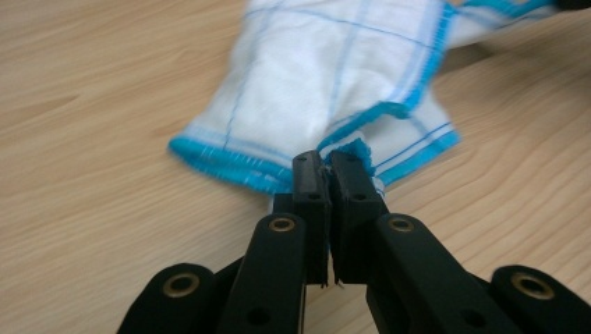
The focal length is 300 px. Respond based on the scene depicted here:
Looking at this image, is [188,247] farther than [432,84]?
No

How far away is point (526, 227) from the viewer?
0.137 metres

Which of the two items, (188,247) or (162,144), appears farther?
(162,144)

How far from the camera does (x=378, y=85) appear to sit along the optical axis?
0.143m

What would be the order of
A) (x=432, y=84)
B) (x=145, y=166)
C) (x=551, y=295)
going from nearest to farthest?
(x=551, y=295), (x=145, y=166), (x=432, y=84)

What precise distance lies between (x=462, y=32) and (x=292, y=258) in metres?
0.180

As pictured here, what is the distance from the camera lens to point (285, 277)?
0.184ft

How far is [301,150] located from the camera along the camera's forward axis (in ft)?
0.415

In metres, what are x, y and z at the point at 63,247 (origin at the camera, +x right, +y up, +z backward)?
(-0.105, -0.036, -0.135)

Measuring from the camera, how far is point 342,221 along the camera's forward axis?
0.259 ft

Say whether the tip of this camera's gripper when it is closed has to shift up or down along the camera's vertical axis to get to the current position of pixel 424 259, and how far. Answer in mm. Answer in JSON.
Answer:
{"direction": "down", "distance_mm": 17}

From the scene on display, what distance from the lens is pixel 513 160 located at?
0.516 feet

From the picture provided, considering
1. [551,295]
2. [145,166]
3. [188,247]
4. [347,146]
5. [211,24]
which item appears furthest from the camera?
[211,24]

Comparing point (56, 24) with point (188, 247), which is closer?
point (188, 247)

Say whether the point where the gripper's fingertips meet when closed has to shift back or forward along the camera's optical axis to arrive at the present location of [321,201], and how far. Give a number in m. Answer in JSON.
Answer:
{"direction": "back", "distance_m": 0.033}

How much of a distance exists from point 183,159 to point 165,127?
29 millimetres

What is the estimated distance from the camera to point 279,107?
14.1 centimetres

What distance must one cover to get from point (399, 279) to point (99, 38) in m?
0.257

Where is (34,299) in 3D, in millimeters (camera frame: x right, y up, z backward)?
(-107, -54, -123)

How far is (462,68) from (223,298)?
0.666 ft

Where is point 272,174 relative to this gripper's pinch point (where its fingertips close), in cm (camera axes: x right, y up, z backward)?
(-2.0, -0.1, -1.8)

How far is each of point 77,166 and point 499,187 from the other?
0.217 m

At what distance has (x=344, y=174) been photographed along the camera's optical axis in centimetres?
9.0

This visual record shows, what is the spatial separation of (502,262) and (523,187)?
0.044 meters

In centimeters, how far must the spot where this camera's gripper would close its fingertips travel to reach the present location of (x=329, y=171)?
1.1

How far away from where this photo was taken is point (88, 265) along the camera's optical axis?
0.131 meters

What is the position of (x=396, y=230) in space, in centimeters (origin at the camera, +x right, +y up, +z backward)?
(2.3, -1.5, -7.0)
